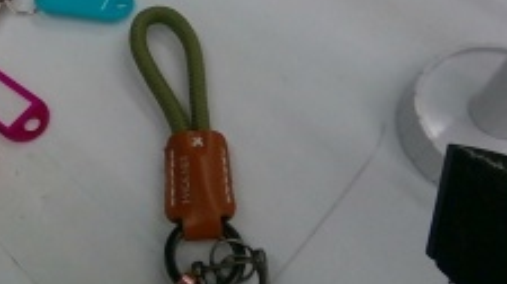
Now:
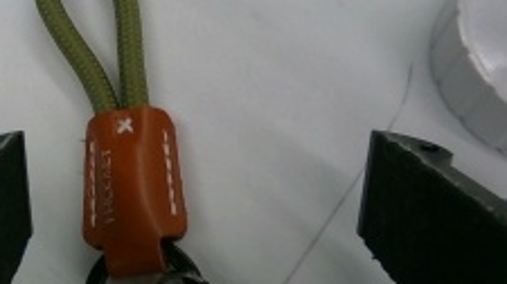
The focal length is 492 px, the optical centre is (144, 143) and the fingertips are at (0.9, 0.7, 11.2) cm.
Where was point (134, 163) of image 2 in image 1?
[204, 167]
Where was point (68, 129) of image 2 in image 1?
[147, 140]
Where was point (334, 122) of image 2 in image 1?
[332, 155]
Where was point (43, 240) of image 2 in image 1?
[129, 215]
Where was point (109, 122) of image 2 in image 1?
[185, 138]
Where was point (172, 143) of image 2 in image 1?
[227, 156]
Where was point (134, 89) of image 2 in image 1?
[201, 117]
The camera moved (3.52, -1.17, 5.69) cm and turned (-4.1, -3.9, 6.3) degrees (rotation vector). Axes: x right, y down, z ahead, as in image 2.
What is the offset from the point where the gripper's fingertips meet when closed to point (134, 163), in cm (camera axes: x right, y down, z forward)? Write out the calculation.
In image 1: (204, 167)
Lens distortion: small
With the camera's turn undone = (204, 167) rotated by (4.1, 3.9, -6.3) degrees = (239, 123)
Disparity in x = 239 - 134 = 105 px
Pixels from centre = 239 - 144 = 95 px
Depth = (focal length × move right - pixels from centre × move ahead) / disparity = (492 × 3.52 - 95 × 5.69) / 105 = (1731.84 - 540.55) / 105 = 1191.29 / 105 = 11.3 cm
Right of the camera = (x - centre x) × depth / focal length = (134 - 144) × 11.3 / 492 = -0.2 cm
Down from the camera = (y - centre y) × depth / focal length = (163 - 143) × 11.3 / 492 = 0.5 cm
From the fingertips = (right, down, depth) - fingertips = (-0.2, 0.5, 11.3) - (0.9, 0.7, 11.2) = (-1.1, -0.2, 0.1) cm
Between the fingers? yes
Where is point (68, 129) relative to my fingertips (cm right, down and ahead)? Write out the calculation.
In image 1: (147, 140)
Lens distortion: small
With the camera's turn undone = (147, 140) rotated by (4.1, 3.9, -6.3) degrees = (178, 103)
Disparity in x = 178 - 68 = 110 px
Pixels from centre = 178 - 144 = 34 px
Depth = (focal length × move right - pixels from centre × move ahead) / disparity = (492 × 3.52 - 34 × 5.69) / 110 = (1731.84 - 193.46) / 110 = 1538.38 / 110 = 14.0 cm
Right of the camera = (x - centre x) × depth / focal length = (68 - 144) × 14.0 / 492 = -2.2 cm
Down from the camera = (y - centre y) × depth / focal length = (129 - 143) × 14.0 / 492 = -0.4 cm
From the fingertips = (right, down, depth) - fingertips = (-2.2, -0.4, 14.0) - (0.9, 0.7, 11.2) = (-3.1, -1.1, 2.8) cm
Between the fingers? no
